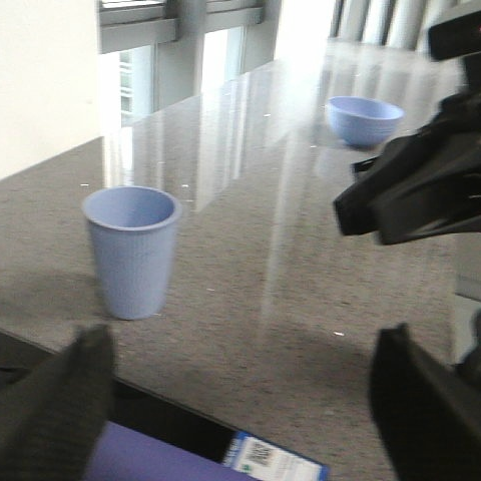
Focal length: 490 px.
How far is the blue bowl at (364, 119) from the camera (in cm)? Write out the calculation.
Real size ≈ 13.5 cm
Edges: (327, 118), (396, 128)
Size in the image = √((396 − 327)² + (128 − 118)²) = 70 px
Depth = focal length × real size / size in the image = 490 × 13.5 / 70 = 94.5 cm
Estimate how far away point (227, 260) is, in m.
0.582
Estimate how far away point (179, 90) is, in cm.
183.6
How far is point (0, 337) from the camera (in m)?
0.424
